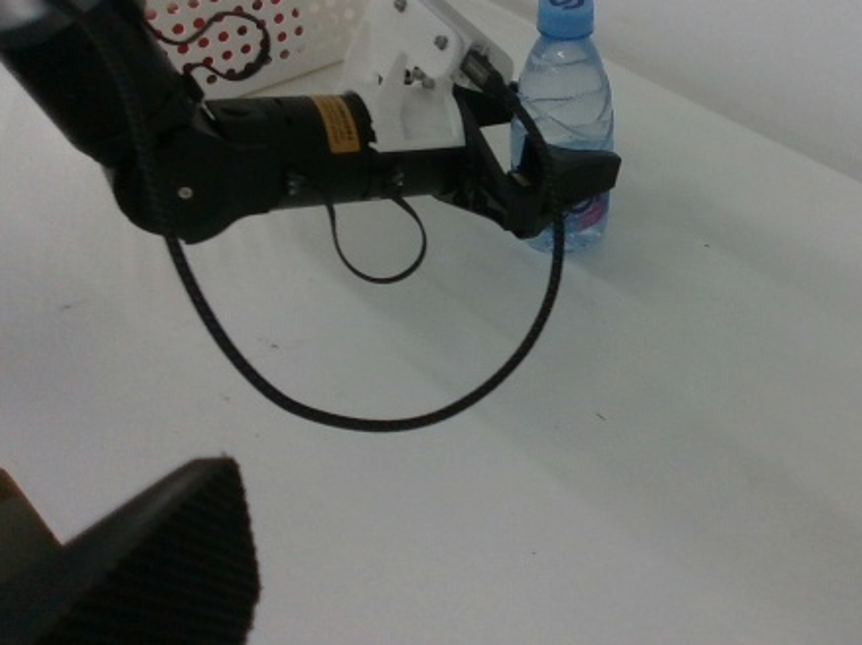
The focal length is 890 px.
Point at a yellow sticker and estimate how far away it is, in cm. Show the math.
Location: (338, 119)
Opposite edges: (328, 98), (348, 153)
Size in pixels = √((348 − 328)² + (153 − 98)²) = 59 px
Real size ≈ 2.9 cm
Depth = focal length × real size ÷ size in pixels = 890 × 2.9 ÷ 59 = 43.7 cm
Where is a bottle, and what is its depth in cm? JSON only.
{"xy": [565, 91], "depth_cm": 51.2}
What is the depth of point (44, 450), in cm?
45.2
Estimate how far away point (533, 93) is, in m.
0.52
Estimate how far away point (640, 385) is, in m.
0.50
